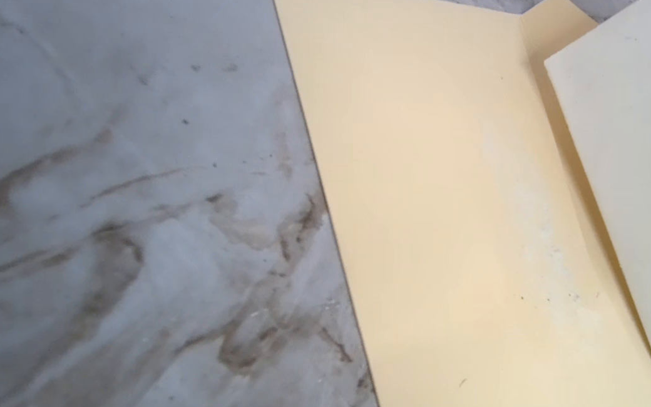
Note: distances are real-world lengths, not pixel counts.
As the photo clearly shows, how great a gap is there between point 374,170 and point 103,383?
0.082 metres

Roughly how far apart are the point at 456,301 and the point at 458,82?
0.265 feet

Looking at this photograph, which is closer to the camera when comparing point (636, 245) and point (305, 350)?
point (305, 350)

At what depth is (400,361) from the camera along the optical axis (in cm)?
10.5

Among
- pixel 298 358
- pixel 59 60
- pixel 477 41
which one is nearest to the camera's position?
pixel 298 358

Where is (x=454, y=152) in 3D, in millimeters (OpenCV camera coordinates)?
(44, -16, 142)

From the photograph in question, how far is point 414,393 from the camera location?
102 millimetres

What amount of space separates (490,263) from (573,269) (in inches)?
1.44

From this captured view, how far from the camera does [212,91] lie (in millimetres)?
130

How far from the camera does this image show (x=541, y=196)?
0.472 ft

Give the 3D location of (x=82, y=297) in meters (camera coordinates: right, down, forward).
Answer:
(-0.048, 0.019, 0.099)

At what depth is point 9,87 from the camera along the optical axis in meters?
0.117

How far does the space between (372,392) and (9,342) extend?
0.073 metres

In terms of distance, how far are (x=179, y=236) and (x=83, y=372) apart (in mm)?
32

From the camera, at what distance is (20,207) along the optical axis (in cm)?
10.5

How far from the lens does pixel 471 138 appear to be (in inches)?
5.79

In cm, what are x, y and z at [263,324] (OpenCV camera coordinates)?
(-1.4, 2.7, 10.3)

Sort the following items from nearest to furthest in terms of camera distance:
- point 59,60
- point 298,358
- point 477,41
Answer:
point 298,358 < point 59,60 < point 477,41

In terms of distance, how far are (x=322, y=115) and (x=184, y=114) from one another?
0.036 m

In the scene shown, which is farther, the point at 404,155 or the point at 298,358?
the point at 404,155

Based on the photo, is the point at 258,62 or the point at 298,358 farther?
the point at 258,62

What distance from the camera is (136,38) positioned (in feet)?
0.430

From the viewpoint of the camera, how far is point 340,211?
0.122 meters
